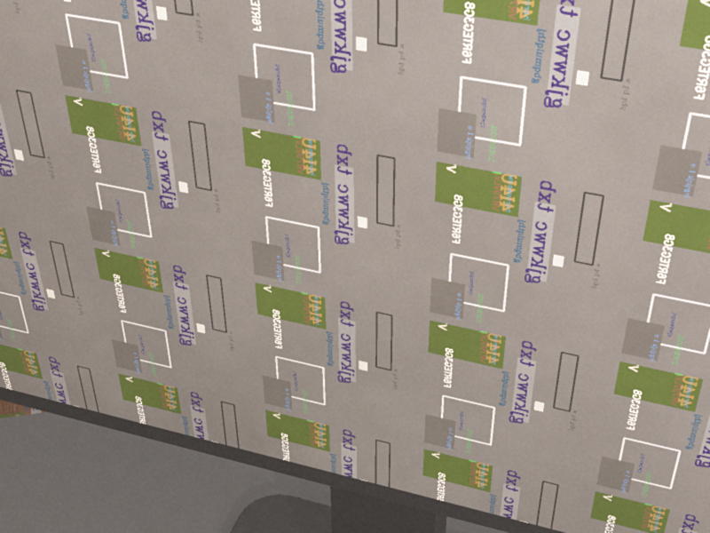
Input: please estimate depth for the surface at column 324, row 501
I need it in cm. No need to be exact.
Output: 72
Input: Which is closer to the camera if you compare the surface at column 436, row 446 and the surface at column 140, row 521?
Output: surface at column 436, row 446
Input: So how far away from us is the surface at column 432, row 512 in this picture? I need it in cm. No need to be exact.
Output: 54
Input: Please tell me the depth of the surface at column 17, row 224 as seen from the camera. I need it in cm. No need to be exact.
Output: 51
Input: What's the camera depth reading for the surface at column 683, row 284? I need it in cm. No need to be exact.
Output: 42
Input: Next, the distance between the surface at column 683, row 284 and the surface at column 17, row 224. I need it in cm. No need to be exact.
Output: 29
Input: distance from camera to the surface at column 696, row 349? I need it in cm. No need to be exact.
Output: 43
